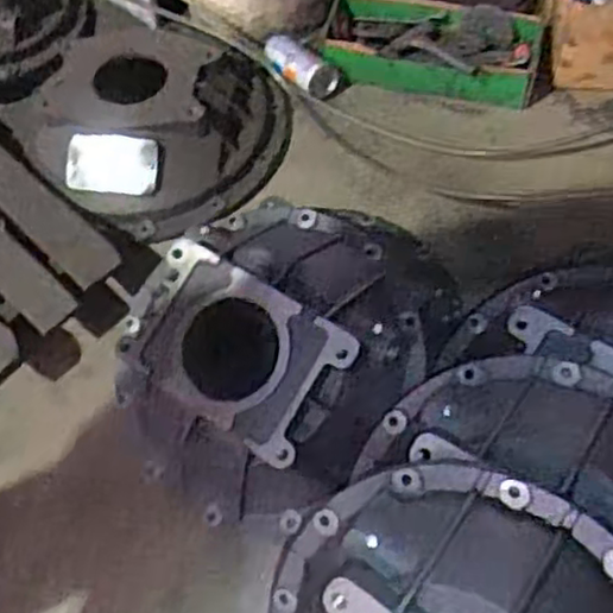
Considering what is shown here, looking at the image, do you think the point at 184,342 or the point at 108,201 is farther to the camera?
the point at 108,201

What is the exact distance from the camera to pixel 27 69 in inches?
54.34

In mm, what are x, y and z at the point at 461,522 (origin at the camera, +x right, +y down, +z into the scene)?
(135, 186, 756)

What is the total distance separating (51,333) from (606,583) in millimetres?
758

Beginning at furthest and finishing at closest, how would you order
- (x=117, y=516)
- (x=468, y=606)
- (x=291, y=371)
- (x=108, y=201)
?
(x=108, y=201) > (x=117, y=516) > (x=291, y=371) > (x=468, y=606)

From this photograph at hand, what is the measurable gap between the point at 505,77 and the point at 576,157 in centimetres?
16.5

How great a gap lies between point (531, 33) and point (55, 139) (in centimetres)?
77.5

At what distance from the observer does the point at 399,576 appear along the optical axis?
2.420 ft

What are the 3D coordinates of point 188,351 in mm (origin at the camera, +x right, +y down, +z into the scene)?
(-136, 50, 978)

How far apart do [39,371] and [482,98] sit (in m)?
0.79

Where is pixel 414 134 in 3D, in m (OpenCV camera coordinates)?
(0.174, -0.279, 1.351)

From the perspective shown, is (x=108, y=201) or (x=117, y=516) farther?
(x=108, y=201)

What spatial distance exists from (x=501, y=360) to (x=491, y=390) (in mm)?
33

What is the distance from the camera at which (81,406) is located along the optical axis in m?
1.14

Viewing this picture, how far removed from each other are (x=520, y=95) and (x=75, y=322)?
0.76 metres

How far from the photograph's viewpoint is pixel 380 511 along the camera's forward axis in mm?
795

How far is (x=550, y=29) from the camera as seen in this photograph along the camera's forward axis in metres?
1.27

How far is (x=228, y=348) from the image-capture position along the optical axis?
3.152 ft

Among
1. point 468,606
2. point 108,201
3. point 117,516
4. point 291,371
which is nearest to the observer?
point 468,606

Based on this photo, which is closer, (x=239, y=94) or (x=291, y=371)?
(x=291, y=371)

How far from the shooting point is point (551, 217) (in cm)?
123.0

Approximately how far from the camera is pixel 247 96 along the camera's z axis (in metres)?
1.36

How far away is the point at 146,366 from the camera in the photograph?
1.00 metres
